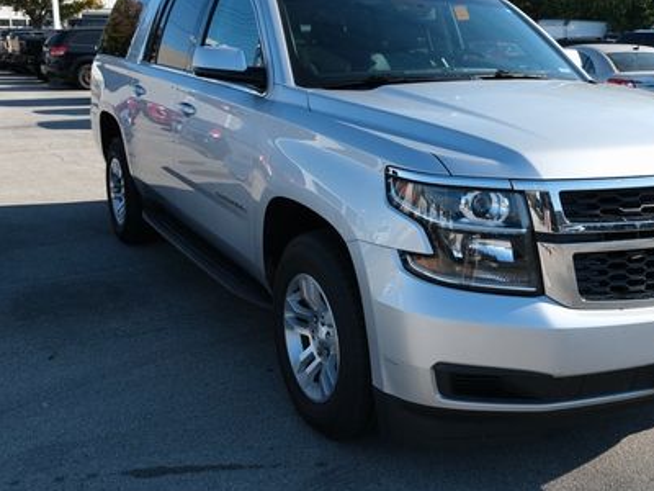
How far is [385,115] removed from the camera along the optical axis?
10.4 ft

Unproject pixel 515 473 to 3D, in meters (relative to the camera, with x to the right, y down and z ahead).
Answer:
(0.74, 0.90, 3.16)

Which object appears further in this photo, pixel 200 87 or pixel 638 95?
pixel 200 87

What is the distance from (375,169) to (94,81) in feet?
16.0

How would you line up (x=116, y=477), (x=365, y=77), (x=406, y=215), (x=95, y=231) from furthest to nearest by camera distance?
(x=95, y=231) → (x=365, y=77) → (x=116, y=477) → (x=406, y=215)

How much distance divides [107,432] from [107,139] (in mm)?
3927

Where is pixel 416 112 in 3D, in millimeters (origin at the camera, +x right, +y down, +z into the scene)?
(352, -525, 3180)

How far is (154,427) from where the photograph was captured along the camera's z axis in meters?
3.62

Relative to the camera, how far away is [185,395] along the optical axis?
394cm

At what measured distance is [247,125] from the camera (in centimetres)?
389

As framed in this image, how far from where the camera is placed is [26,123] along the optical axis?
15.2 metres

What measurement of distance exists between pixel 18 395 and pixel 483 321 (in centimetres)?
245

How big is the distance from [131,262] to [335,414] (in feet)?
10.9

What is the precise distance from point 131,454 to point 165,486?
307mm

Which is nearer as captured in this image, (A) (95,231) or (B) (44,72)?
(A) (95,231)

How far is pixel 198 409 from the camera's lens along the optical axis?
3.78m

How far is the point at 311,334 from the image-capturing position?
11.3ft

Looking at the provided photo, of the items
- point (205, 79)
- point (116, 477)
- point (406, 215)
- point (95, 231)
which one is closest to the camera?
point (406, 215)

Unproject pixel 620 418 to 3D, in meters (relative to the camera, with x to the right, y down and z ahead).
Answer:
(1.29, 0.76, 3.51)

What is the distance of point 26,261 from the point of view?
625 cm

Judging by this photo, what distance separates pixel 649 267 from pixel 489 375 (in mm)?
661

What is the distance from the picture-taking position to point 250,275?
4.22 meters

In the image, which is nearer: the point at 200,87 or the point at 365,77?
the point at 365,77
